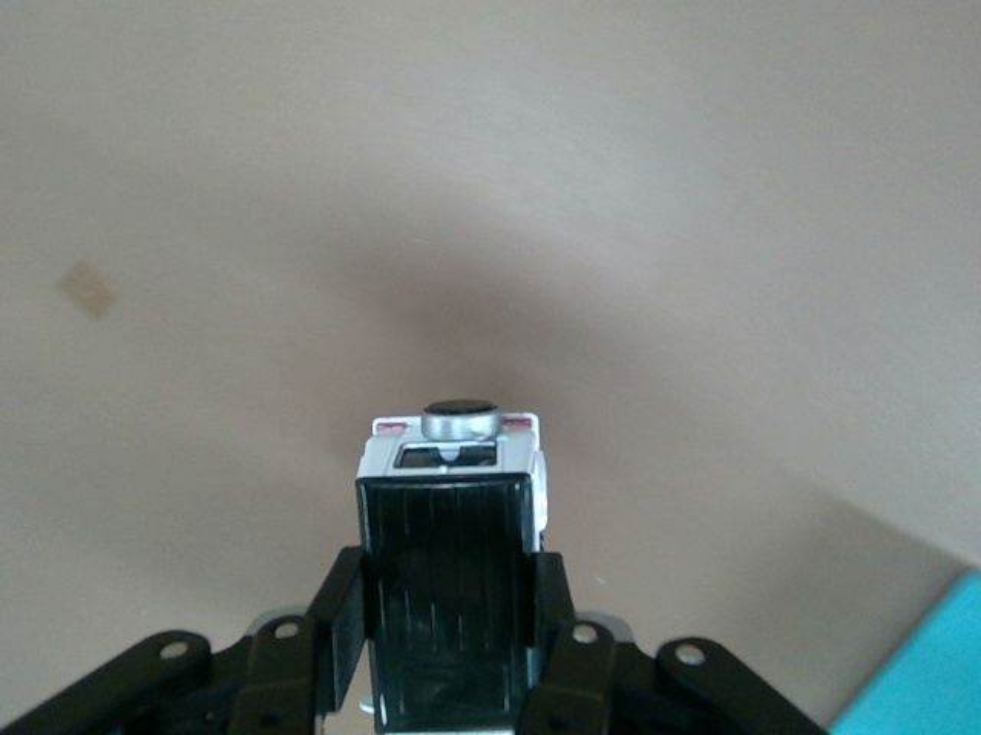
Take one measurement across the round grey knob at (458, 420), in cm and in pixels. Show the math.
Actual size ≈ 2.2 cm
Opposite edges: (422, 420), (500, 420)
Size in the image = 500 - 422 = 78 px
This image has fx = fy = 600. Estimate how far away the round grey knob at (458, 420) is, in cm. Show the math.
Depth = focal length * actual size / size in the image = 600 * 2.2 / 78 = 16.9 cm
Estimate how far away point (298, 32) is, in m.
0.30
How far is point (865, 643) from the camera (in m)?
0.39
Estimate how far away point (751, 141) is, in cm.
30.8
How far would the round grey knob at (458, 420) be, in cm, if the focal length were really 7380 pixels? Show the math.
Depth = focal length * actual size / size in the image = 7380 * 2.2 / 78 = 208.2 cm
